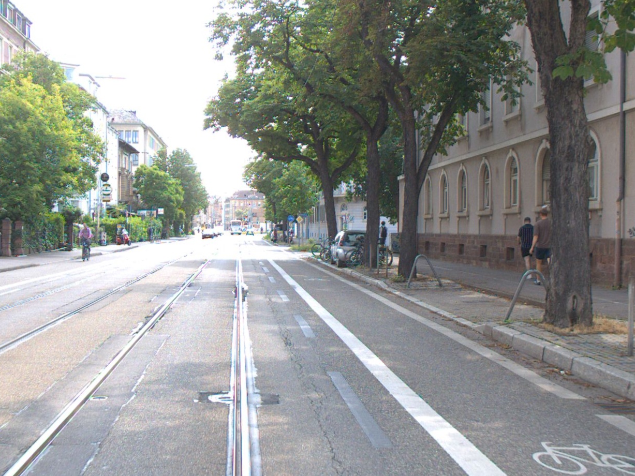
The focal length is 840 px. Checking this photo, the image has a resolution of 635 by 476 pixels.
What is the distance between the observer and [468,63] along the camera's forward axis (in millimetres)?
21247

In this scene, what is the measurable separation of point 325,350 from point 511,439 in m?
4.42

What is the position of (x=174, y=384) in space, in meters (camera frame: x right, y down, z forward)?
(-1.42, 1.39, 8.24)

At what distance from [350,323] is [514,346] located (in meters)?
3.04

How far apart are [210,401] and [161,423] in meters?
0.83

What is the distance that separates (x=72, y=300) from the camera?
17.0 metres

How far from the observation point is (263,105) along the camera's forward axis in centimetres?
3882

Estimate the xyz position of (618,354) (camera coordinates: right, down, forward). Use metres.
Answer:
(3.50, 1.29, 10.05)

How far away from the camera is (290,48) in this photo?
29.1 metres

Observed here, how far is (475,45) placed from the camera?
21487mm

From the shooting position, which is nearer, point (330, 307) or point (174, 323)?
point (174, 323)

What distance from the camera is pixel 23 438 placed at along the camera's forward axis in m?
6.06

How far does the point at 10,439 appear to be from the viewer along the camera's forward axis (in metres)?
6.05

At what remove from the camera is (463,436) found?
6.50 metres

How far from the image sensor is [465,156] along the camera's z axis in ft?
110

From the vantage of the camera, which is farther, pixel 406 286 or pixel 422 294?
pixel 406 286

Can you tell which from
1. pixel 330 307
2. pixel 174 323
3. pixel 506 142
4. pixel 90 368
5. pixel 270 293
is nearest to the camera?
pixel 90 368

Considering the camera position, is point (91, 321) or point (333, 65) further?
point (333, 65)

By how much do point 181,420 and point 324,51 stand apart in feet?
67.8

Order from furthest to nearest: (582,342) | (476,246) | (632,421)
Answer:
(476,246) → (582,342) → (632,421)

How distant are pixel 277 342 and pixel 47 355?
10.2ft

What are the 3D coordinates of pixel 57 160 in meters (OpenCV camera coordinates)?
(-14.31, -4.10, 45.14)

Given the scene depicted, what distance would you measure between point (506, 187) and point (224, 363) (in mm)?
20785
